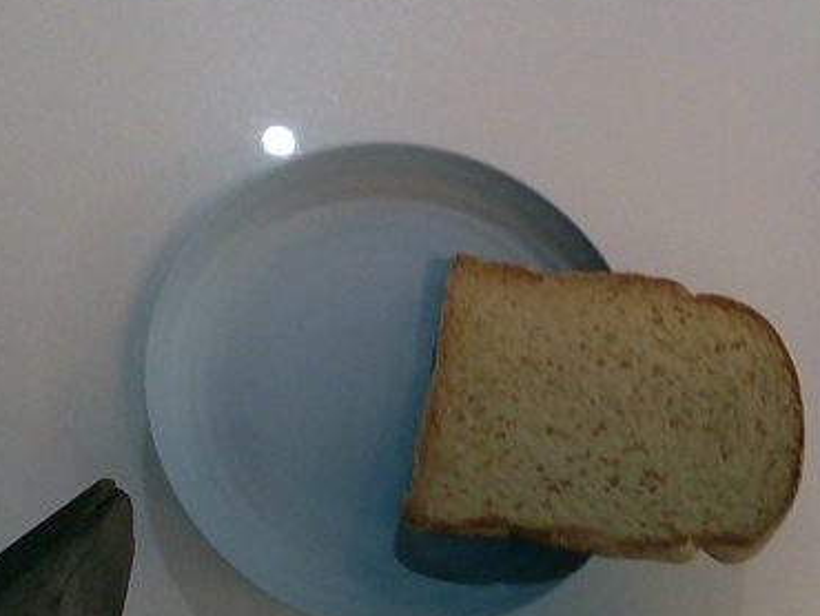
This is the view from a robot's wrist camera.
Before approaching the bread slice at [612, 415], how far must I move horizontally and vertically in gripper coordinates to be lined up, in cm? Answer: Move 6.7 centimeters right and 12.2 centimeters down.
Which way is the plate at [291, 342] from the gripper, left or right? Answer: Left.
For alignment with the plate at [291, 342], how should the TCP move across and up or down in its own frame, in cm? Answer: Move the gripper 5.7 centimeters left and 11.4 centimeters down.
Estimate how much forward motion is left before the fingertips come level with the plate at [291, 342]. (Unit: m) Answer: Something like 0.233 meters.
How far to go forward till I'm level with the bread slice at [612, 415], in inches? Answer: 7.6 inches or so.
